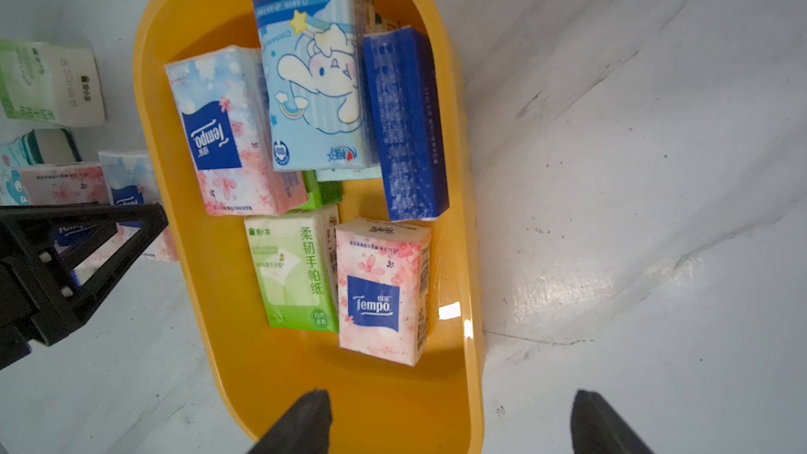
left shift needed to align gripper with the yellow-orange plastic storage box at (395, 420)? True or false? True.
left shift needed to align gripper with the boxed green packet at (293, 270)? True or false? True.
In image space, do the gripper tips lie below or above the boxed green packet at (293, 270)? Below.
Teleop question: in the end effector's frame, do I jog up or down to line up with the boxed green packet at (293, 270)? Down.
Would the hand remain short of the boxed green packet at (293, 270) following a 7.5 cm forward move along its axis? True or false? True.
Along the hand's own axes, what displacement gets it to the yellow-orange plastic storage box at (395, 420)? Left 3.6 cm / down 12.0 cm / forward 8.0 cm.
